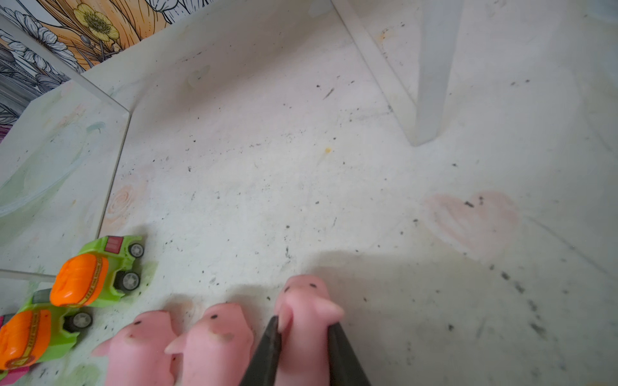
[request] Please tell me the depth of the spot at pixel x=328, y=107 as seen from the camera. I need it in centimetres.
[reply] Approx. 16.1 cm
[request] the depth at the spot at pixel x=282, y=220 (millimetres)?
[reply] Approx. 138 mm
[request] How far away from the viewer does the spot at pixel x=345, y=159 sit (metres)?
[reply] Approx. 0.138 m
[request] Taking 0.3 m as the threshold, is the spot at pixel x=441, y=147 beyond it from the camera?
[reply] Nope
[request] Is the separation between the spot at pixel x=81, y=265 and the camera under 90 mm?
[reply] Nope
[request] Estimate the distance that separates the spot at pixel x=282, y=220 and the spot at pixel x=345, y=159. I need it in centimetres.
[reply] Approx. 5.5 cm
